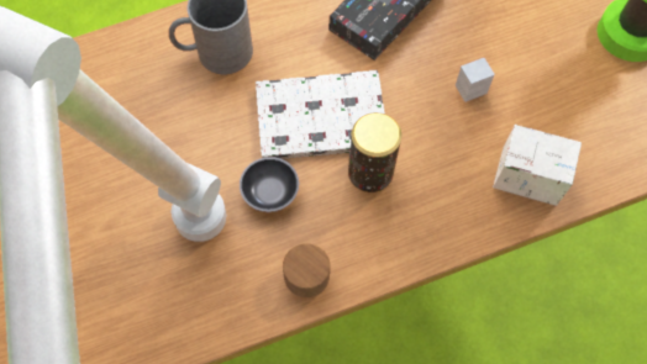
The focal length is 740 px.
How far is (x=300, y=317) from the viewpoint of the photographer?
3.282 ft

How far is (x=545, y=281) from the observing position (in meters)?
1.666

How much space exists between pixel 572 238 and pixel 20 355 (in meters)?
1.469

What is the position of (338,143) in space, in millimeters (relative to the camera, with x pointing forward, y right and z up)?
(1097, 22, 56)

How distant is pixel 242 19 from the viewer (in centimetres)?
107.5

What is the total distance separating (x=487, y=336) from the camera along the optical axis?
1613 mm

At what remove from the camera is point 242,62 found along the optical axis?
3.790 ft

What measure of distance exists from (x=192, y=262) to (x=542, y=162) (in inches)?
19.65

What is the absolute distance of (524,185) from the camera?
3.451 feet

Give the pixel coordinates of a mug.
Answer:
(217,12)

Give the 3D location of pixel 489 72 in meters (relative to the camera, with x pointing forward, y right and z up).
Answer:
(1.108, 0.242, 0.160)

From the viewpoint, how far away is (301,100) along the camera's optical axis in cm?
112.8

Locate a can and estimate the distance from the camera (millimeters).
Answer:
(373, 152), 971 millimeters

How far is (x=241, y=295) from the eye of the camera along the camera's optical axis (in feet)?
3.321

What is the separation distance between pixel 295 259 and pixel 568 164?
1.276ft

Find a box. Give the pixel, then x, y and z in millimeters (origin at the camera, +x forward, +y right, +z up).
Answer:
(385, 3), at (1176, 96, 279)
